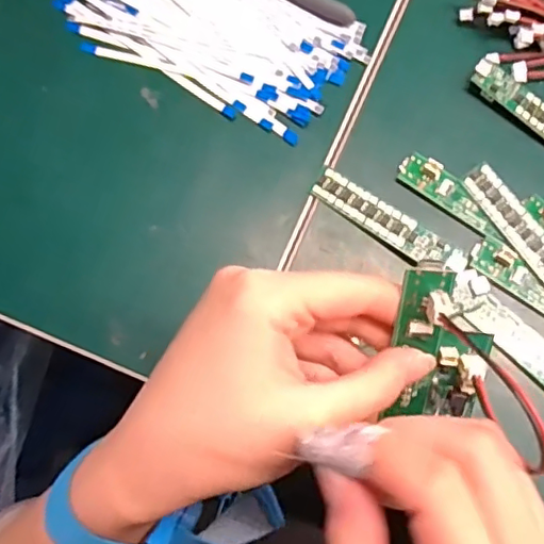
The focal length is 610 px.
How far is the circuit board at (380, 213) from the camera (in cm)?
30.1
